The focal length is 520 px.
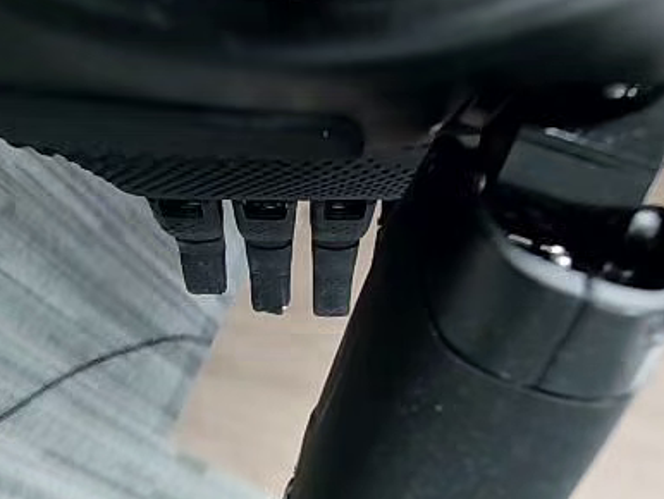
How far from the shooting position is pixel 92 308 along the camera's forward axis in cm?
67.5

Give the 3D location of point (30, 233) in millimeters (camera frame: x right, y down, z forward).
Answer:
(-367, -19, 625)

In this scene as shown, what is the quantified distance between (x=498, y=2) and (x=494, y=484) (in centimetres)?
4.9

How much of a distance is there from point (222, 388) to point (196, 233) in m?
0.547

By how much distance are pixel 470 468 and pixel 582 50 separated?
44mm

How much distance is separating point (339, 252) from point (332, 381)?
3.38 inches

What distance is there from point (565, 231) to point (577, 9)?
0.021 meters

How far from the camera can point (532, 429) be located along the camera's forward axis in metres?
0.056

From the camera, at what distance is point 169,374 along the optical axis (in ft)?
2.458

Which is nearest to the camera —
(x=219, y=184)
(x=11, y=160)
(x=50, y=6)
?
(x=50, y=6)

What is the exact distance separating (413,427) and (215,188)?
63mm

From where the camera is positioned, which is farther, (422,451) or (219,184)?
(219,184)

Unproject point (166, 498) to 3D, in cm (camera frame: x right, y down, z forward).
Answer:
(-25.1, 37.6, 74.7)

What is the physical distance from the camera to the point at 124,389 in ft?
2.304

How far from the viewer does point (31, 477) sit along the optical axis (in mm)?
620

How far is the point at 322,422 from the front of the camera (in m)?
0.073

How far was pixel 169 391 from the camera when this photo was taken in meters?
0.737

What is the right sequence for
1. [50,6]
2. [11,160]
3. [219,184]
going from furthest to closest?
[11,160], [219,184], [50,6]

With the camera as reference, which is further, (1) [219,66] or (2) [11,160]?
(2) [11,160]

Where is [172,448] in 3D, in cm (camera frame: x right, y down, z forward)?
(-23.9, 29.8, 74.8)

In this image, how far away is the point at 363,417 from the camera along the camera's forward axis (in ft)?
0.205

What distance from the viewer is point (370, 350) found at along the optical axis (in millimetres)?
62

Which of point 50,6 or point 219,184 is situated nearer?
point 50,6
